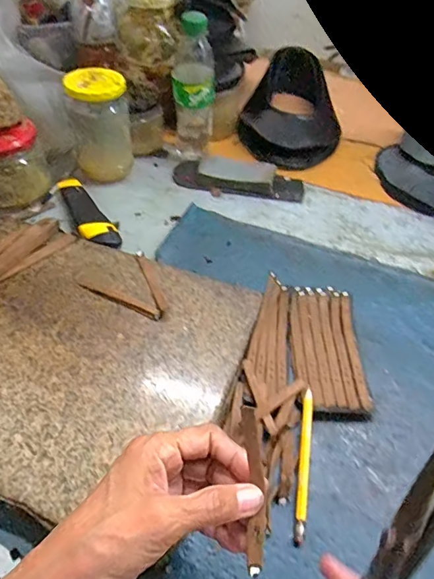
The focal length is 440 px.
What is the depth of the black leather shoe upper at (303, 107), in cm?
69.0
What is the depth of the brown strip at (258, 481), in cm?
25.1
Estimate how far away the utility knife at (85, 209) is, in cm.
55.1
